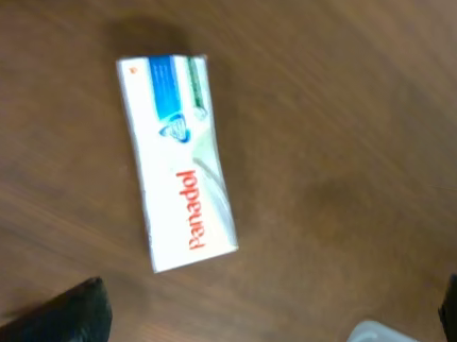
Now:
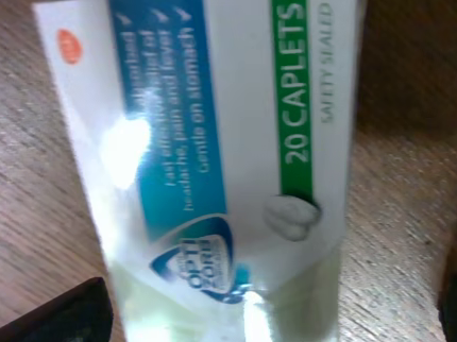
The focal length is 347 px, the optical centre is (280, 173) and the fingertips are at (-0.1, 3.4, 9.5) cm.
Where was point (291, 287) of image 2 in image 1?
[203, 137]
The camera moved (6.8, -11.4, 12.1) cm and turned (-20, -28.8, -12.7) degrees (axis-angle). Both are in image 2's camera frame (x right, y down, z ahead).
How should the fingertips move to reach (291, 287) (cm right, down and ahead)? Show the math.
In image 1: (203, 137)
Lens distortion: small
With the camera's turn undone = (203, 137) rotated by (20, 28.8, 12.7) degrees = (410, 2)
Shift in y = 2 − 287 = -285 px
Pixels from centre = 2 − 173 = -171 px
Depth = (focal length × move down − pixels from centre × move ahead) ÷ shift = (347 × (-11.4) − (-171) × 12.1) ÷ (-285) = (-3955.8 − (-2069.1)) ÷ (-285) = -1886.7 ÷ (-285) = 6.6 cm
Right of the camera = (x − centre x) × depth ÷ focal length = (291 − 280) × 6.6 ÷ 347 = 0.2 cm
Down from the camera = (y − centre y) × depth ÷ focal length = (287 − 173) × 6.6 ÷ 347 = 2.2 cm
Offset = (right, down, depth) − fingertips = (0.2, 2.2, 6.6) − (-0.1, 3.4, 9.5) = (0.3, -1.2, -2.9) cm
Between the fingers? no
